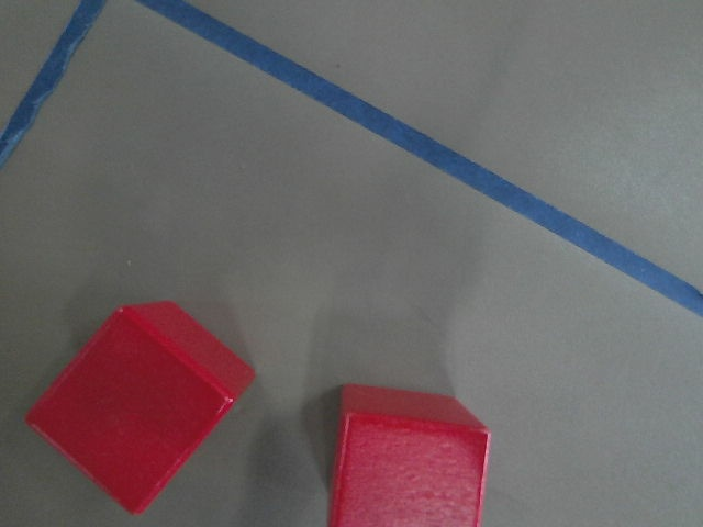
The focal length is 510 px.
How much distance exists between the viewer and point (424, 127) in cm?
22.5

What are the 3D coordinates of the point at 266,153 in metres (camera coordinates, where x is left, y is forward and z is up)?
(0.037, 0.222, 0.049)

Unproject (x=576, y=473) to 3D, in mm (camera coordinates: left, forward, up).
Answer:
(-97, 222, -90)

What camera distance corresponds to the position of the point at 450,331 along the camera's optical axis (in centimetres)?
22.2

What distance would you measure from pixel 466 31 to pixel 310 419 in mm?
183

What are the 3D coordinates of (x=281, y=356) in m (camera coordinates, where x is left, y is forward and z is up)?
(0.030, 0.219, -0.038)

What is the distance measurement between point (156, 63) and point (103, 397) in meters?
0.142

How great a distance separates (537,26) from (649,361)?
0.156 metres

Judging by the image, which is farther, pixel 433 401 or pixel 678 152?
pixel 678 152

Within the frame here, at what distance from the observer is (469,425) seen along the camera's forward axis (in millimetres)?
172

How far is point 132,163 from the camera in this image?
22.0cm

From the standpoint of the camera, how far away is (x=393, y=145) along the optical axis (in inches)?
8.81

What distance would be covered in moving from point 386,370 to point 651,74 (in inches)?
7.01

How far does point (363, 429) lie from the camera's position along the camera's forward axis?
167mm

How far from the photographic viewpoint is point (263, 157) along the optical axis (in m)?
0.222

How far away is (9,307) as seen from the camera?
0.216 m

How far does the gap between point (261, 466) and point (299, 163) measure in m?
0.131

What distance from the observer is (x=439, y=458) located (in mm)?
168

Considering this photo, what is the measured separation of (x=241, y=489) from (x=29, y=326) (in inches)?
4.46
